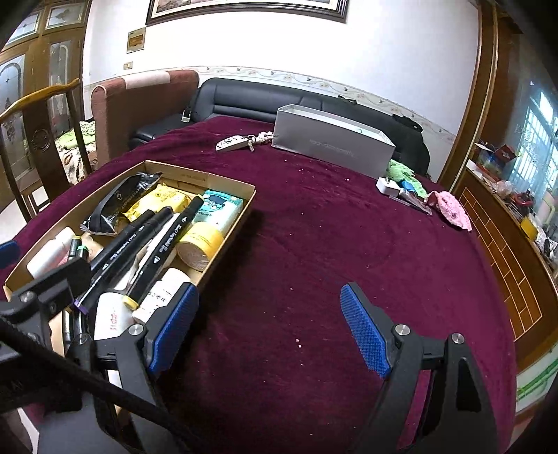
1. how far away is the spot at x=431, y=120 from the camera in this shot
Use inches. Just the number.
46.5
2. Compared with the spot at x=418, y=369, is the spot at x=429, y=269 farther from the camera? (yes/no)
Yes
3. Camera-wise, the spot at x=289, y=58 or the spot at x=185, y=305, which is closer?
spot at x=185, y=305
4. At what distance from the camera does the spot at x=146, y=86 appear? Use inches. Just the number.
39.0
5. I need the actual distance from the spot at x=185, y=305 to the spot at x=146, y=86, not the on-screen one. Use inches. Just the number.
59.4
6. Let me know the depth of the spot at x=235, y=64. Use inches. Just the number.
53.5
